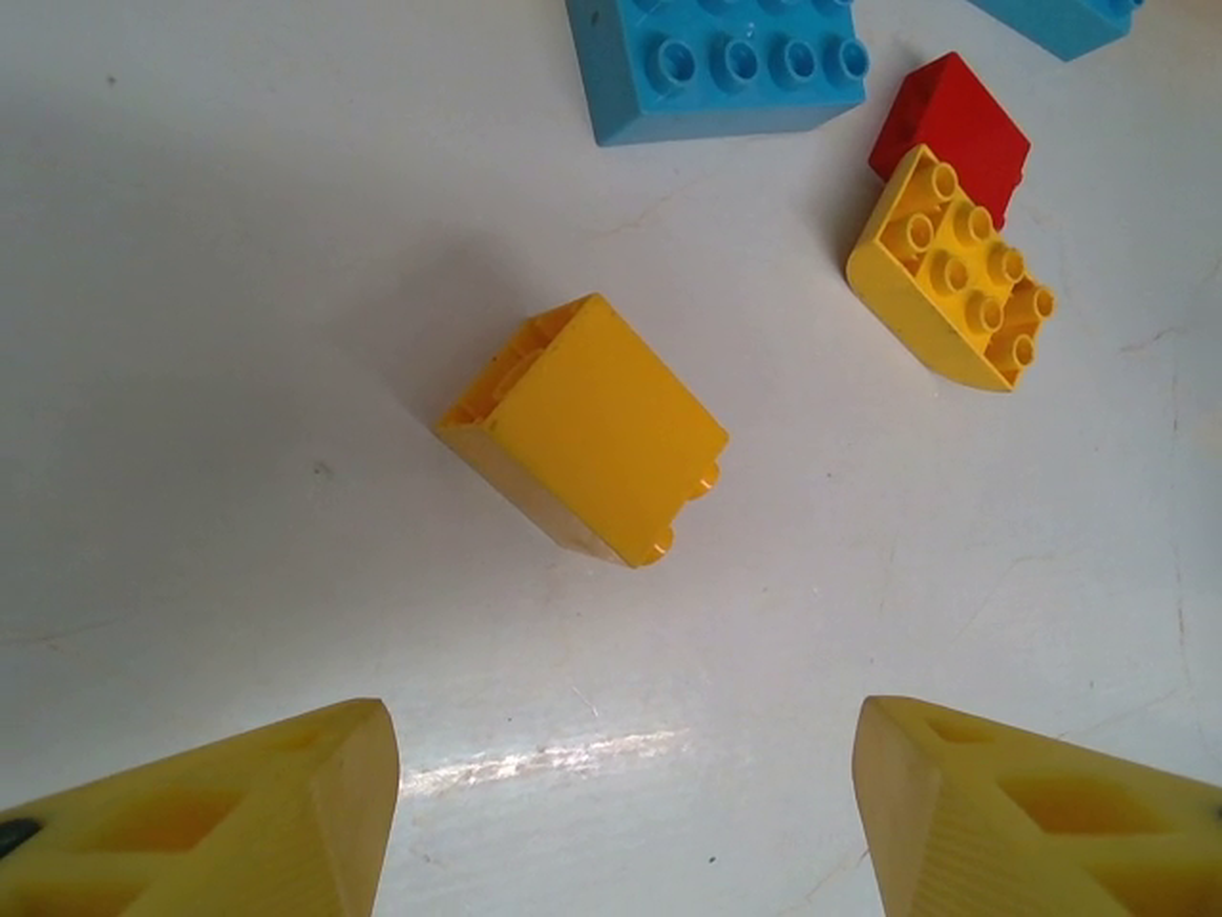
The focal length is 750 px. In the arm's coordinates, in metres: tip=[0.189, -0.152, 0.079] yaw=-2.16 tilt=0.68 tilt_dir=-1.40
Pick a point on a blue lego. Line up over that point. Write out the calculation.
Blue lego: pixel (736, 67)
Where the gripper would land: (460, 635)
Offset right in the picture ~ 0.053 m
Offset up in the picture ~ 0.116 m
Picture right, in the arm's axes = (cos(yaw), sin(yaw)) = (cos(-2.16), sin(-2.16)) = (-0.556, -0.831)
Picture up, in the arm's axes = (-sin(yaw), cos(yaw)) = (0.831, -0.556)
Move = offset right * picture right + offset up * picture up = 0.053 * (-0.556, -0.831) + 0.116 * (0.831, -0.556) = (0.067, -0.109) m
Goal = tip + move = (0.189, -0.152) + (0.067, -0.109) = (0.256, -0.261) m
Distance to move = sqrt(0.067**2 + (-0.109)**2) = 0.128 m
Lined up already (within 0.02 m)? 0.128 >= 0.02, so no
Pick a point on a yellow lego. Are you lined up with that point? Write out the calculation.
Yellow lego: pixel (583, 430)
Where the gripper would land: (460, 635)
Offset right in the picture ~ 0.011 m
Offset up in the picture ~ 0.040 m
Picture right, in the arm's axes = (cos(yaw), sin(yaw)) = (cos(-2.16), sin(-2.16)) = (-0.556, -0.831)
Picture up, in the arm's axes = (-sin(yaw), cos(yaw)) = (0.831, -0.556)
Move = offset right * picture right + offset up * picture up = 0.011 * (-0.556, -0.831) + 0.040 * (0.831, -0.556) = (0.027, -0.031) m
Goal = tip + move = (0.189, -0.152) + (0.027, -0.031) = (0.216, -0.183) m
Distance to move = sqrt(0.027**2 + (-0.031)**2) = 0.041 m
Lined up (within 0.02 m)? 0.041 >= 0.02, so no
